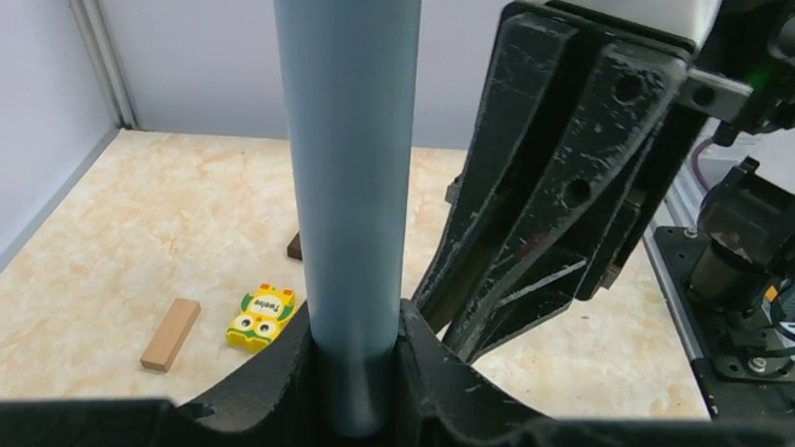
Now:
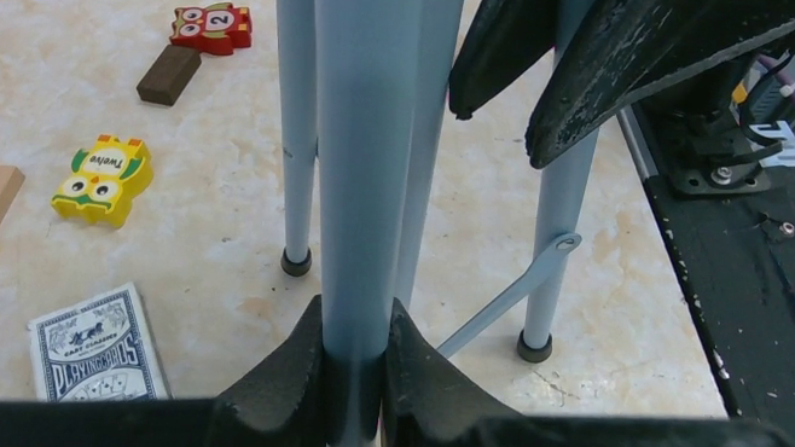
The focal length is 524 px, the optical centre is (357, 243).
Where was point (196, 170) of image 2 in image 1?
hidden
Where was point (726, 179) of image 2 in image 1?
[761, 368]
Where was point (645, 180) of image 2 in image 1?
[692, 361]
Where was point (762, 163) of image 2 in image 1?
[793, 358]
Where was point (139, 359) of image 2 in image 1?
out of view
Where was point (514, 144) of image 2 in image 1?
[581, 320]
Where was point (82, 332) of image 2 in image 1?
hidden
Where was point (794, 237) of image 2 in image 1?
out of view
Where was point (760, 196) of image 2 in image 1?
[792, 385]
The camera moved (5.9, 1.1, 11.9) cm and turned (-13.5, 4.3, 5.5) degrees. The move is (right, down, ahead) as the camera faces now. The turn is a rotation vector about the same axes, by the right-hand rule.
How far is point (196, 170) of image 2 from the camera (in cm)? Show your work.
Match in image 1: hidden, so can't triangulate
Depth by eye ≈ 39.8 cm
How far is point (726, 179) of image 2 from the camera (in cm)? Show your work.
Match in image 1: (761, 368)
Lens distortion: small
Without the rotation = (761, 368) rotated by (13.5, -4.3, -5.5) degrees = (699, 205)
Parallax in x = 699 − 726 = -27 px
Pixels from centre = 699 − 357 = 342 px
Depth = (focal length × move right − pixels from centre × move ahead) ÷ parallax = (524 × 5.9 − 342 × 11.9) ÷ (-27) = (3091.6 − 4069.8) ÷ (-27) = -978.2 ÷ (-27) = 36.2 cm
